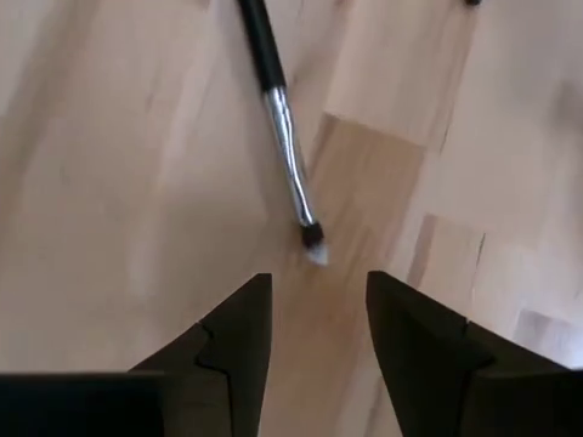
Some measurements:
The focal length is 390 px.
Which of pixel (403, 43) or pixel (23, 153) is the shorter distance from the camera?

Pixel (23, 153) is the nearer one.

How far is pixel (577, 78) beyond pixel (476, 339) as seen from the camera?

About 80mm further away.

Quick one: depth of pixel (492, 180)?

Pixel (492, 180) sits about 141mm away.

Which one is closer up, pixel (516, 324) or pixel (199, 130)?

Closer: pixel (199, 130)

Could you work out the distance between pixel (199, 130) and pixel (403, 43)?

Somewhere around 75mm.

